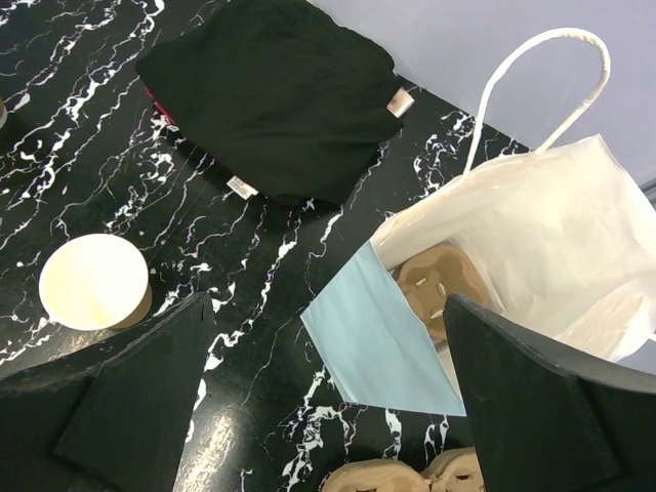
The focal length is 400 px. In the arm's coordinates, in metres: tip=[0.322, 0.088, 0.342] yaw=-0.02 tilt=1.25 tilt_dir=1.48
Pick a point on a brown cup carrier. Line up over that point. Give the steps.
Brown cup carrier: pixel (441, 272)
Going straight down, the gripper lands at: (269, 372)
Error right in the picture ≈ 0.211 m
Error up in the picture ≈ 0.124 m
Picture right, in the arm's axes = (cos(yaw), sin(yaw)) = (cos(-0.02), sin(-0.02)) = (1.000, -0.020)
Picture up, in the arm's axes = (-sin(yaw), cos(yaw)) = (0.020, 1.000)
Move = error right · picture right + error up · picture up = 0.211 · (1.000, -0.020) + 0.124 · (0.020, 1.000) = (0.213, 0.120) m
New position = tip + move = (0.322, 0.088) + (0.213, 0.120) = (0.535, 0.208) m
Distance to move = √(0.213² + 0.120²) = 0.244 m
Lined up before the move (within 0.02 m)? 0.244 ≥ 0.02, so no
